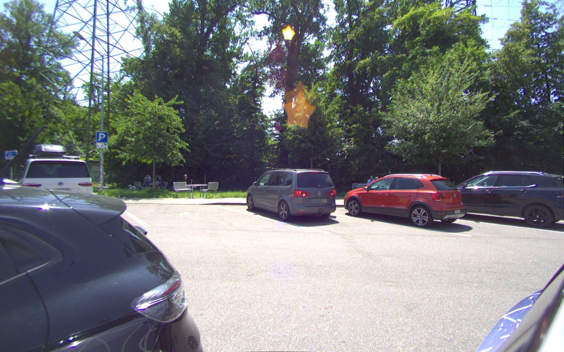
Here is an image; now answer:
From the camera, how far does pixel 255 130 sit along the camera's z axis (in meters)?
27.7

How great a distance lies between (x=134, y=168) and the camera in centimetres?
2955

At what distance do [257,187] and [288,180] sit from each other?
2009 mm

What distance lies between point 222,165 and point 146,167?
28.6ft

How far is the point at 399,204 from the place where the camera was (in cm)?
890

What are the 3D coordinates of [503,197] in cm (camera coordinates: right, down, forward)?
(700, 75, 904)

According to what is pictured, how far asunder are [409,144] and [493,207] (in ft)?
28.9

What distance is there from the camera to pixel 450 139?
53.6 feet

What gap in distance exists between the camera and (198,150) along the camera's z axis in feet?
84.9

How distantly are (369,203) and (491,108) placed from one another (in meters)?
18.2

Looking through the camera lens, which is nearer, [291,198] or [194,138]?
[291,198]

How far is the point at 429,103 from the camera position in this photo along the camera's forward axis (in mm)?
18283

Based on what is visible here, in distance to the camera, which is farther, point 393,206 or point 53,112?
point 53,112

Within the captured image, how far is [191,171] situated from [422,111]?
823 inches

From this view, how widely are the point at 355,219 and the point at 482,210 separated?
4.19m

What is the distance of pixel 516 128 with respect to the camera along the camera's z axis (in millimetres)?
19852

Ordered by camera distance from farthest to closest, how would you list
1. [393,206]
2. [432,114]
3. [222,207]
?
[432,114], [222,207], [393,206]

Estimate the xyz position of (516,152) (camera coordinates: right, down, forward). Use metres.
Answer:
(16.10, -1.29, 19.70)

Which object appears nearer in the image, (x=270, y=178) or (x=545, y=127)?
(x=270, y=178)

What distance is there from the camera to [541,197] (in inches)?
327

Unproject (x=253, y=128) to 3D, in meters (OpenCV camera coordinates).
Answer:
(-2.49, -4.18, 29.03)

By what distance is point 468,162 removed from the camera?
20370mm

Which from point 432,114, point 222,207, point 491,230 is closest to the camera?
point 491,230
